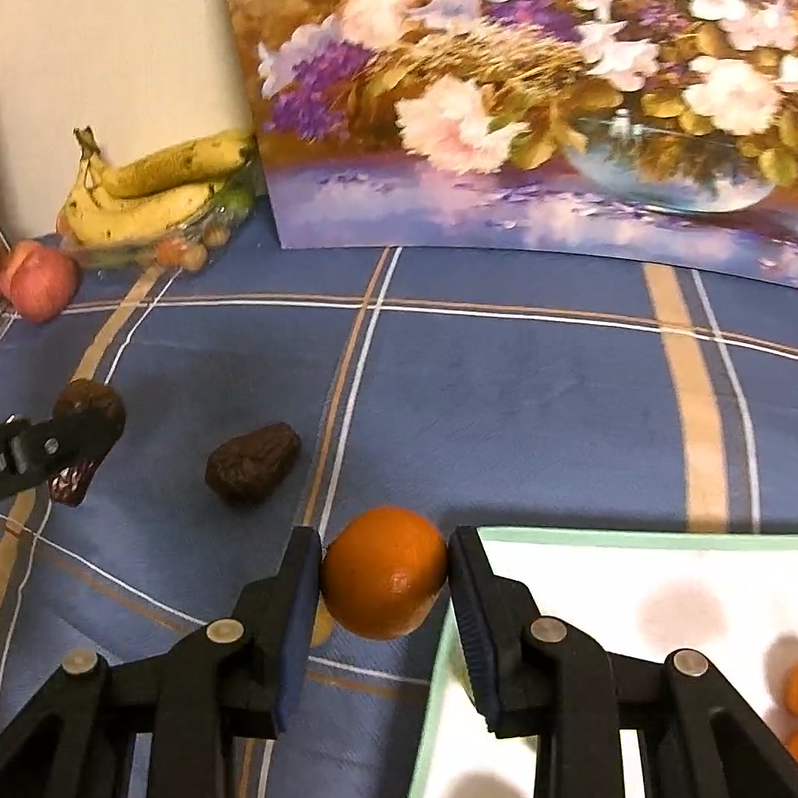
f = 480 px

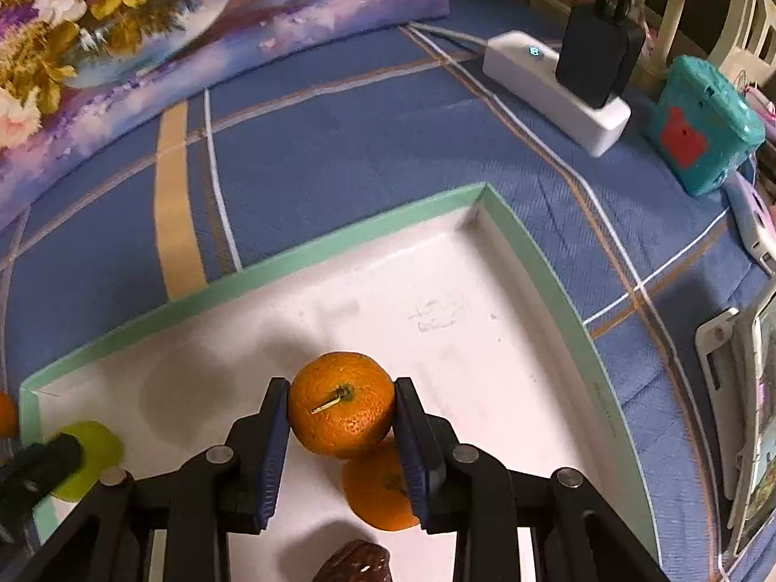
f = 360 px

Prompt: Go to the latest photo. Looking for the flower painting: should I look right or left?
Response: Left

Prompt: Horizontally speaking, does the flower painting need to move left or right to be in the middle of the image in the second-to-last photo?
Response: Left

